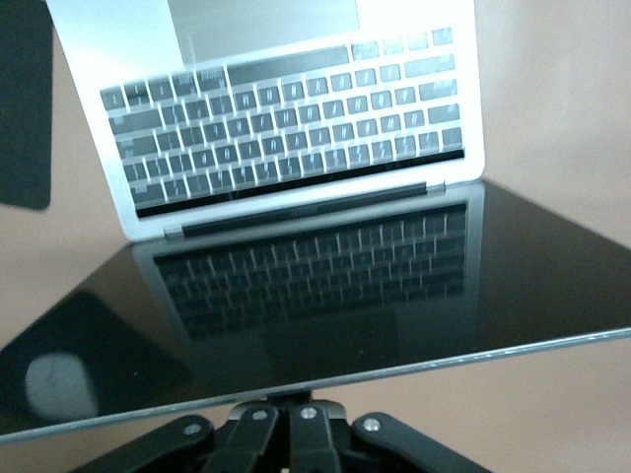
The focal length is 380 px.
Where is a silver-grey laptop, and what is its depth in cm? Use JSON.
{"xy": [238, 108], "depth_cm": 29.4}
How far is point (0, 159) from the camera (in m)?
0.304
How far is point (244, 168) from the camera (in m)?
0.306
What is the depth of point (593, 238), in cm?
20.6
